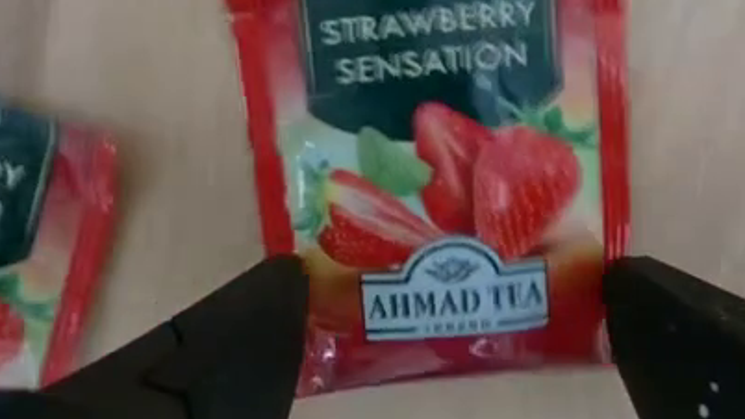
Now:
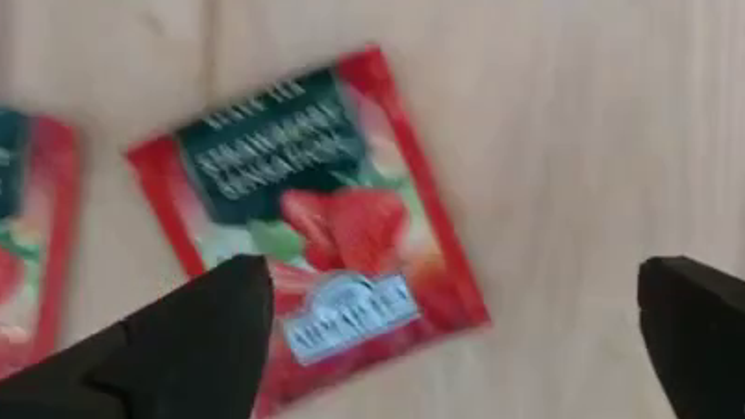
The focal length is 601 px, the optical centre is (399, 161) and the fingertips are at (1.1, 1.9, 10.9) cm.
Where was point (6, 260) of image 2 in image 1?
[1, 316]
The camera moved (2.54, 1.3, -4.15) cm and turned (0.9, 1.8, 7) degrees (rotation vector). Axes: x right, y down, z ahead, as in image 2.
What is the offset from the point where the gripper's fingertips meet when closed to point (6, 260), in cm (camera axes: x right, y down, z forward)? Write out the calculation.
In image 1: (1, 316)
Lens distortion: small
Corrected for the turn = (1, 316) rotated by (-0.9, -1.8, -7) degrees = (-6, 379)
Disparity in y = 379 - 260 = 119 px
Pixels from centre = 379 - 161 = 218 px
Depth = (focal length * move down - pixels from centre * move ahead) / disparity = (601 * 1.3 - 218 * (-4.15)) / 119 = (781.3 - (-904.7)) / 119 = 1686 / 119 = 14.2 cm
Right of the camera = (x - centre x) * depth / focal length = (6 - 399) * 14.2 / 601 = -9.3 cm
Down from the camera = (y - centre y) * depth / focal length = (260 - 161) * 14.2 / 601 = 2.3 cm
From the fingertips = (right, down, depth) - fingertips = (-9.3, 2.3, 14.2) - (1.1, 1.9, 10.9) = (-10.4, 0.4, 3.3) cm
Would closing now pinch that exact spot? no
